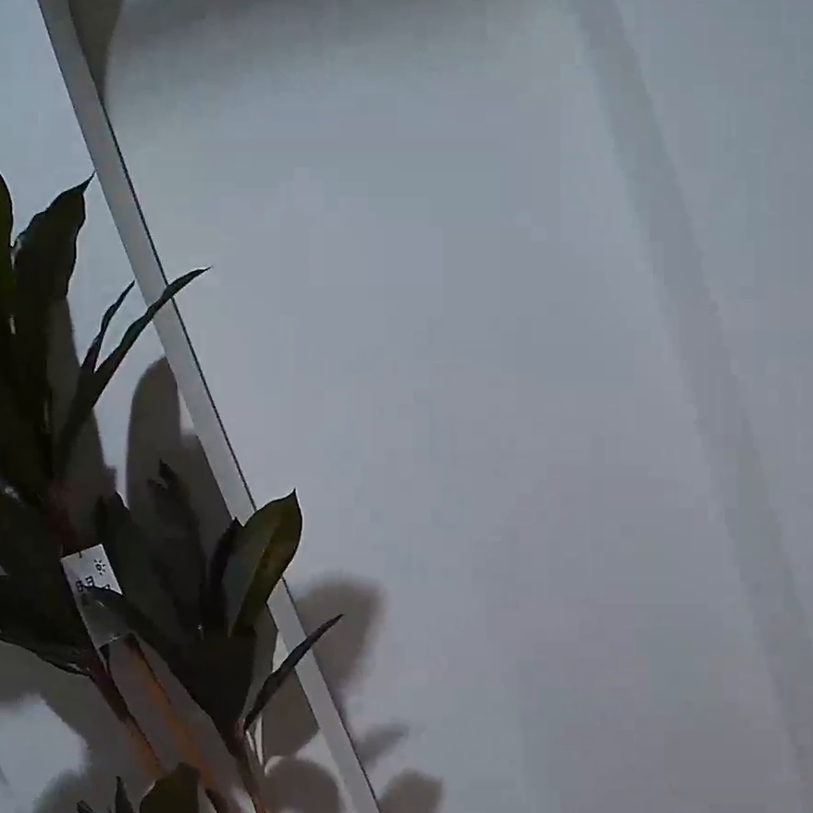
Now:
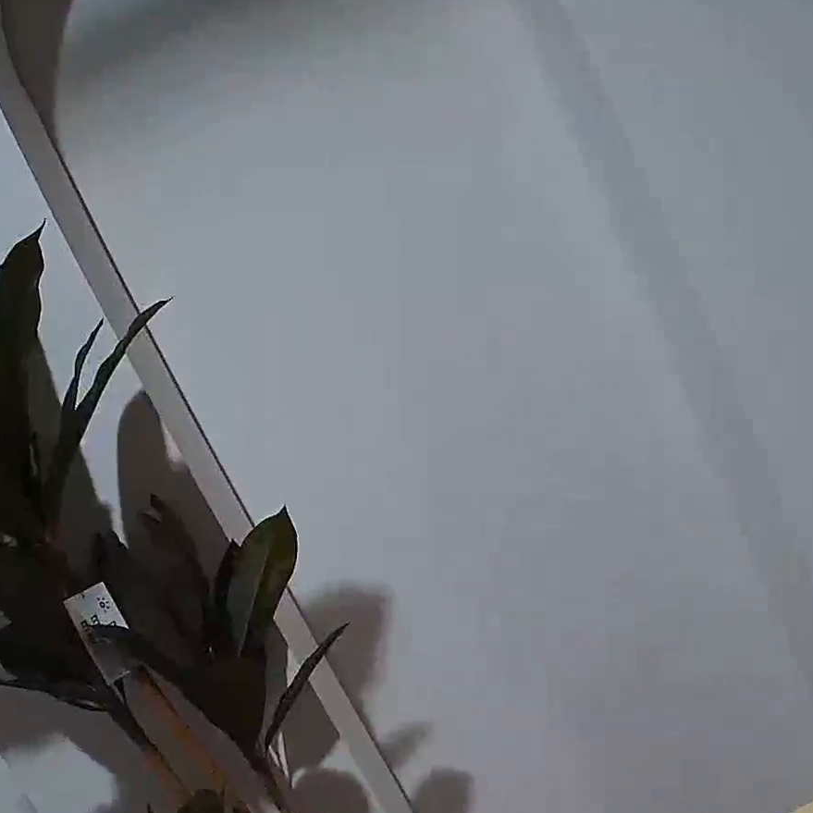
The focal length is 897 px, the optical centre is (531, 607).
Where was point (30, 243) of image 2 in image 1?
[75, 194]
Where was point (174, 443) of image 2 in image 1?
[188, 414]
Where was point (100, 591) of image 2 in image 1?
[98, 553]
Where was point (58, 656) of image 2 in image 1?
[50, 615]
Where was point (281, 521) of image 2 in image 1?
[288, 505]
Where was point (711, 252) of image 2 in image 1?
[741, 290]
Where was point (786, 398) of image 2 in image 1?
[798, 441]
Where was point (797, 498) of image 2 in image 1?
[798, 540]
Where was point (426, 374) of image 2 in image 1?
[445, 376]
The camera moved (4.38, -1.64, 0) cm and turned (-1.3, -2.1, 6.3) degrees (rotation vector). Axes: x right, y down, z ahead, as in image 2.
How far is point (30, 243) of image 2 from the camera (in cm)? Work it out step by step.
Match in image 1: (75, 194)
Lens distortion: too large to triangulate
Depth by eye ≈ 100.5 cm
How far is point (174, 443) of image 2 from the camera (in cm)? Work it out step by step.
Match in image 1: (188, 414)
Lens distortion: small
Corrected for the turn = (188, 414) rotated by (1.3, 2.1, -6.3) degrees = (204, 432)
Disparity in x = 204 − 174 = 30 px
Pixels from centre = 204 − 531 = -327 px
Depth = (focal length × move right − pixels from centre × move ahead) / disparity = (897 × 4.38 − (-327) × 0) / 30 = (3928.86 − 0) / 30 = 3928.86 / 30 = 131.0 cm
